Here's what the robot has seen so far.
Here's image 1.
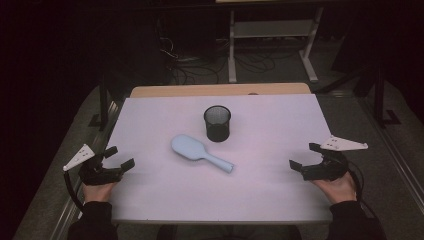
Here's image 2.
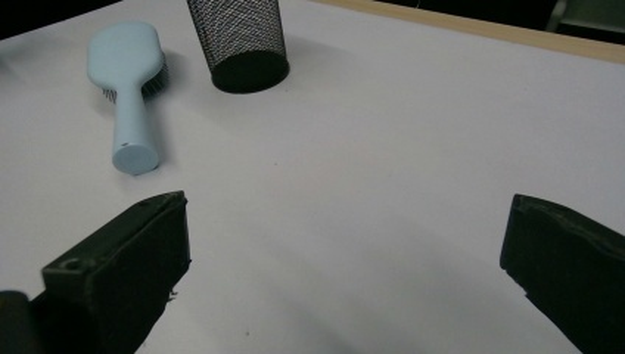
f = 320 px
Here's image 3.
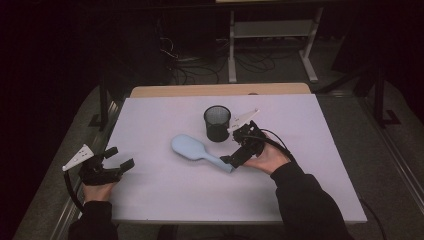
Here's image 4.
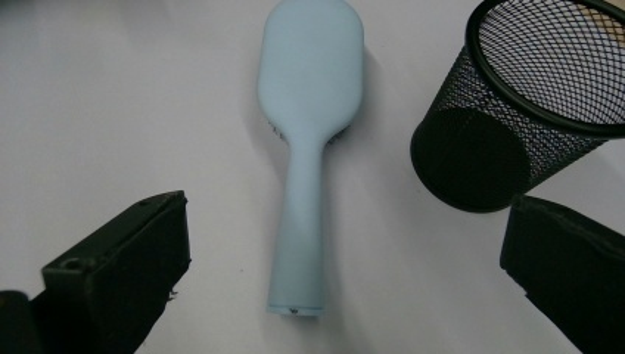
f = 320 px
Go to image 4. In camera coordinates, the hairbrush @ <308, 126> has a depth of 0.198 m.
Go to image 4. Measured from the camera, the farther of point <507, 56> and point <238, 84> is point <238, 84>.
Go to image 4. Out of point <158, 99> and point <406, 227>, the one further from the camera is point <158, 99>.
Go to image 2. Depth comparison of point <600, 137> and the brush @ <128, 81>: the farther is the brush @ <128, 81>.
